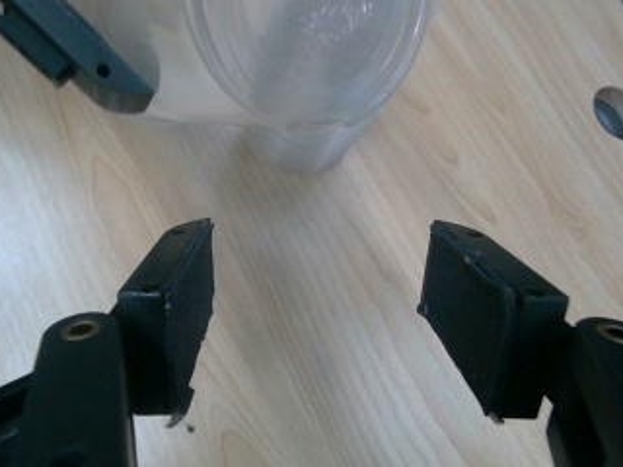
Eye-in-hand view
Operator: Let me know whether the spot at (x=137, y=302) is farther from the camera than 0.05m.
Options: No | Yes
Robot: Yes
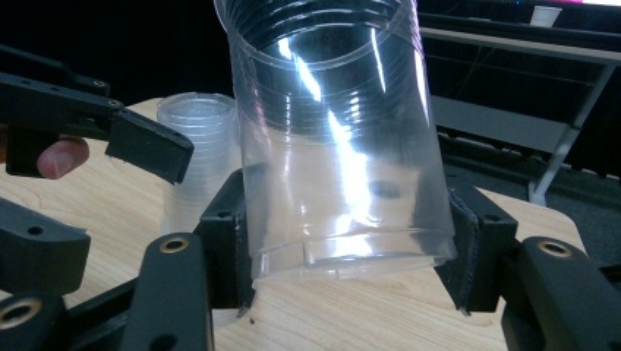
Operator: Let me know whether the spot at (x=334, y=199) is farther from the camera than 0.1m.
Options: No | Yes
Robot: No
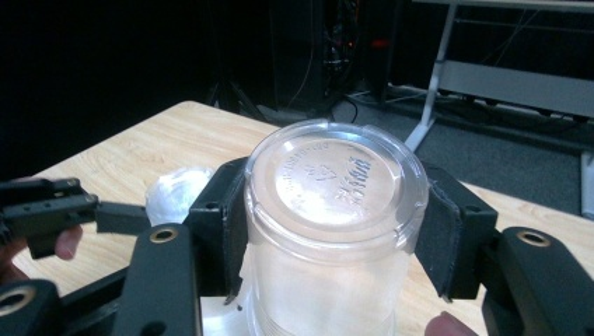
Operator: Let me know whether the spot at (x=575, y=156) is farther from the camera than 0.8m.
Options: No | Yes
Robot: Yes
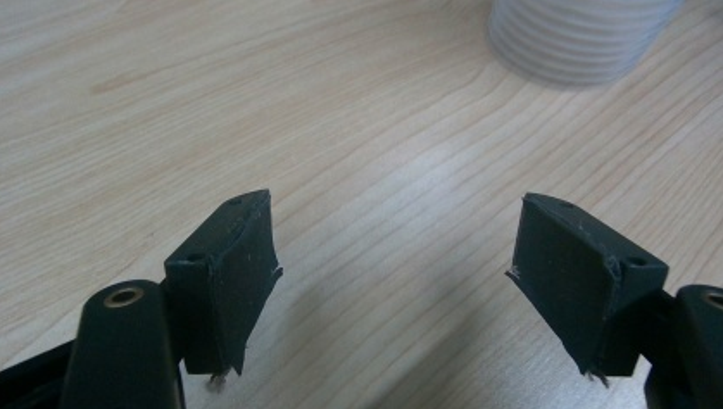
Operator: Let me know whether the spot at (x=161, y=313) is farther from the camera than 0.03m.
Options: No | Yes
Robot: Yes
